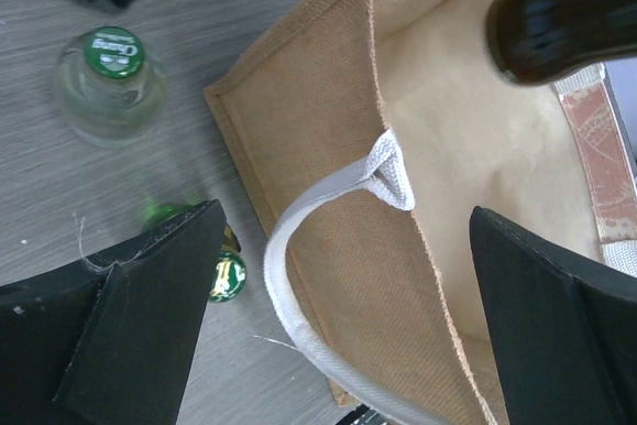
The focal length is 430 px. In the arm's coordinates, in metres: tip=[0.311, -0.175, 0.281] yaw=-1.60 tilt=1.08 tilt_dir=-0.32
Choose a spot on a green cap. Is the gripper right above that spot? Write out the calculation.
Green cap: at (114, 52)
Spot straight below the gripper: (205, 214)
Gap right in the picture: about -0.076 m
Gap up in the picture: about 0.078 m
Picture right, in the arm's axes = (cos(yaw), sin(yaw)) = (cos(-1.60), sin(-1.60)) = (-0.029, -1.000)
Picture up, in the arm's axes = (-sin(yaw), cos(yaw)) = (1.000, -0.029)
Move = gap right * picture right + gap up * picture up = -0.076 * (-0.029, -1.000) + 0.078 * (1.000, -0.029) = (0.080, 0.074) m
New position = tip + move = (0.311, -0.175) + (0.080, 0.074) = (0.391, -0.101) m
Length of the move = sqrt(0.080^2 + 0.074^2) = 0.109 m
Lined up (within 0.02 m)? 0.109 >= 0.02, so no
